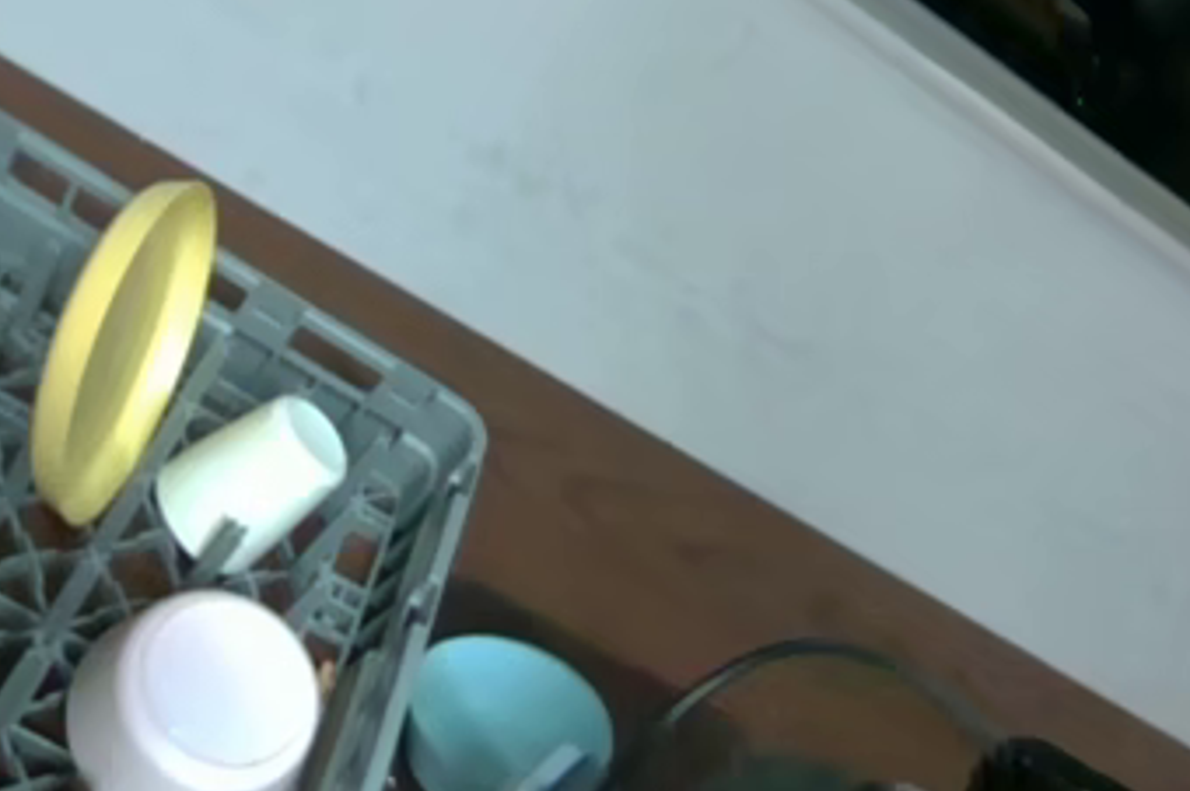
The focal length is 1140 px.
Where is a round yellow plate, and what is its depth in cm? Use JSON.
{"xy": [141, 288], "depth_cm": 55.4}
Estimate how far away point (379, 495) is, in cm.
72.3
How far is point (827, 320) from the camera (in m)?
0.846
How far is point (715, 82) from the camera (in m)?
0.736
